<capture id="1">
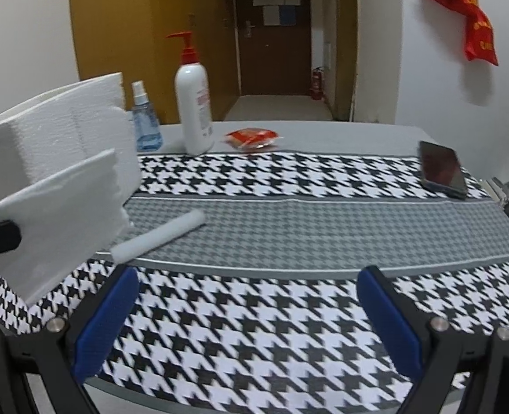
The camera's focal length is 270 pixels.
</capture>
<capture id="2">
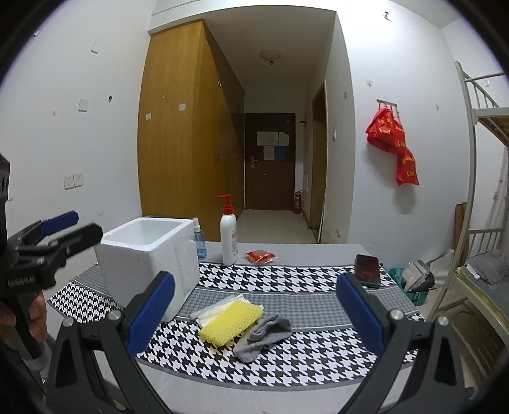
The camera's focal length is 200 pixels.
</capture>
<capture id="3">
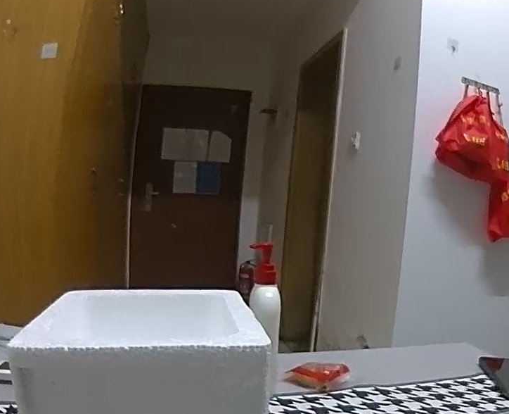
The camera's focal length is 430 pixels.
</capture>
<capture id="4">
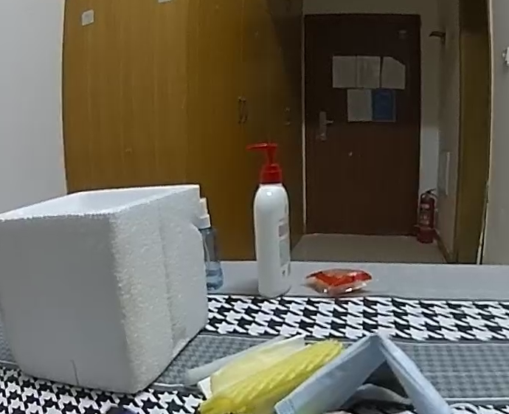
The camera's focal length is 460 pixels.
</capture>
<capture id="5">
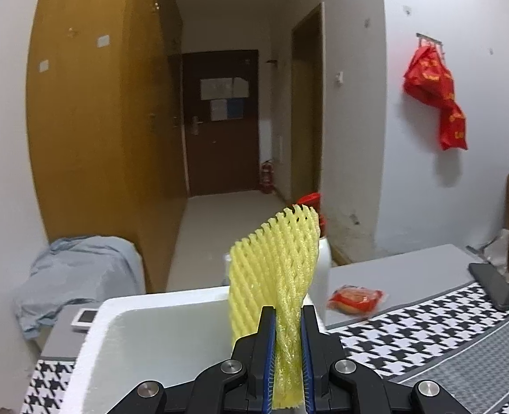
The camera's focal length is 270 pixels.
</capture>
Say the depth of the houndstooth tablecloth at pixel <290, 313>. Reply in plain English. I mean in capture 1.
I'd say 19.6 centimetres.
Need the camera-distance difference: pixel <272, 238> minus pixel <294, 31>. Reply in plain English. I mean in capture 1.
Something like -284.7 centimetres.
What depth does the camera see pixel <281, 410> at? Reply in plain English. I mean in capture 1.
About 13.4 centimetres.
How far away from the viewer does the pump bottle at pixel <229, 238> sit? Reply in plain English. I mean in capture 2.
Roughly 52.7 centimetres from the viewpoint.
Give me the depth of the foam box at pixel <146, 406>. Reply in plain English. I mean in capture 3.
Looks like 24.3 centimetres.
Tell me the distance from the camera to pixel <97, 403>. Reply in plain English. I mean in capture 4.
Pixel <97, 403> sits about 35.8 centimetres away.
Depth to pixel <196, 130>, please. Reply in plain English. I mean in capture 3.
Its depth is about 404.3 centimetres.
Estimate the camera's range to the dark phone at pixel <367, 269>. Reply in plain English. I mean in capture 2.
Depth: 47.3 centimetres.
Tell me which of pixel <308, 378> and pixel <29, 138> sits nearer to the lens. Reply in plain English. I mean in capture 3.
That would be pixel <308, 378>.
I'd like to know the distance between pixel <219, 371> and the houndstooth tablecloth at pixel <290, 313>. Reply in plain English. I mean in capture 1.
Just about 7.0 centimetres.
